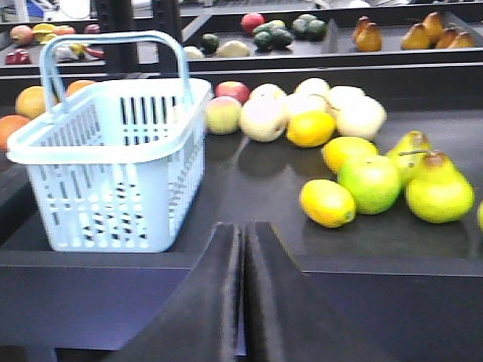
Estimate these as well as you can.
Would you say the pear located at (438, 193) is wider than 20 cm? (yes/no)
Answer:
No
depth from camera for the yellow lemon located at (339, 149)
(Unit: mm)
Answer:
Roughly 740 mm
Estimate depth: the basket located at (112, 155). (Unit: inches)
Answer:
Roughly 20.3 in
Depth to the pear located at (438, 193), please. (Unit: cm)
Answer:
Roughly 60.2 cm
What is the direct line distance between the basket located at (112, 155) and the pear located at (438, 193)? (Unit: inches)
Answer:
Roughly 15.0 in
